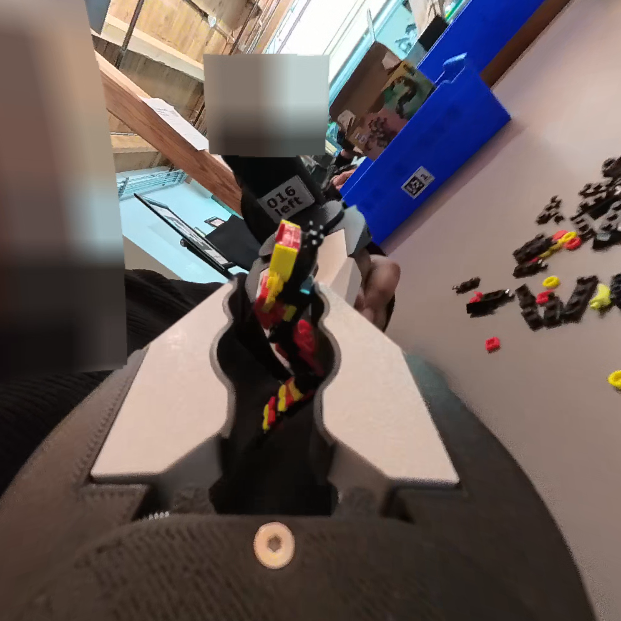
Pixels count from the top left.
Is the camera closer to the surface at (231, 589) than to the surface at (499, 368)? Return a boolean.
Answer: True
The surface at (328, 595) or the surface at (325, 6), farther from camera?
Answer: surface at (325, 6)
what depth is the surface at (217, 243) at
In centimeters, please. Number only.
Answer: 131.0
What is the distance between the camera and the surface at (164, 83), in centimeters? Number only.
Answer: 415.2
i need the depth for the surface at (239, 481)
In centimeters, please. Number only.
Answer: 24.0
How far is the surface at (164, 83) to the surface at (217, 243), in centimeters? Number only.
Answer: 417.6
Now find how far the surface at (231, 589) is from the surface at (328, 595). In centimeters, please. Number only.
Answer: 1.3
